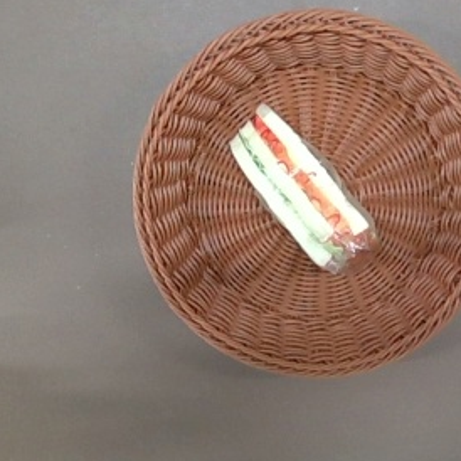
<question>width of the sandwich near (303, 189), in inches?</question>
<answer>around 2.1 in</answer>
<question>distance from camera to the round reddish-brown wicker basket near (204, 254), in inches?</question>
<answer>around 22.6 in</answer>
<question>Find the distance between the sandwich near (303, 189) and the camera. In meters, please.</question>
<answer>around 0.474 m</answer>
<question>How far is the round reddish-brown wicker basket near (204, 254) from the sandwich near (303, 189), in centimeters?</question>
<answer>around 14.0 cm</answer>
